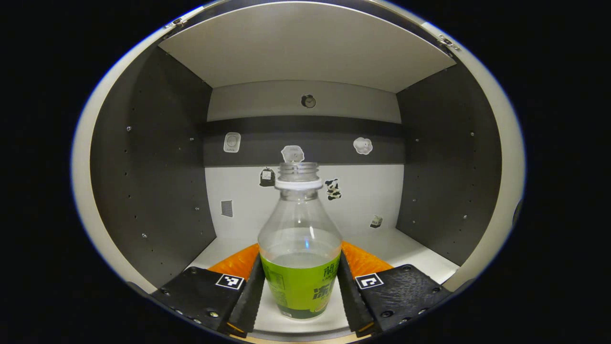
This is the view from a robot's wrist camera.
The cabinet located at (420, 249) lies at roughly 22 cm from the camera.
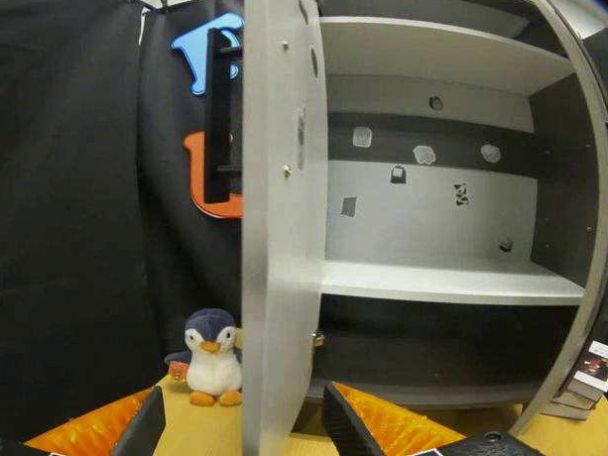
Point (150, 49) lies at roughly 81 cm from the camera.
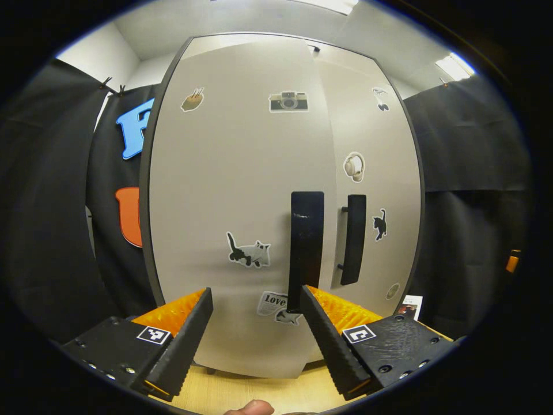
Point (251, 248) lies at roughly 18 cm from the camera.
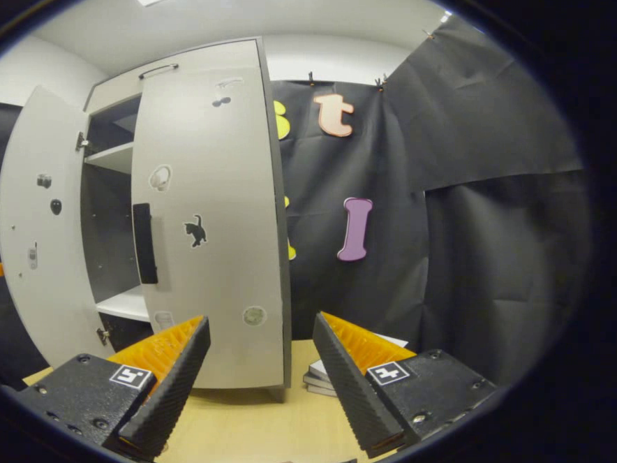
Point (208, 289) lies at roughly 39 cm from the camera.
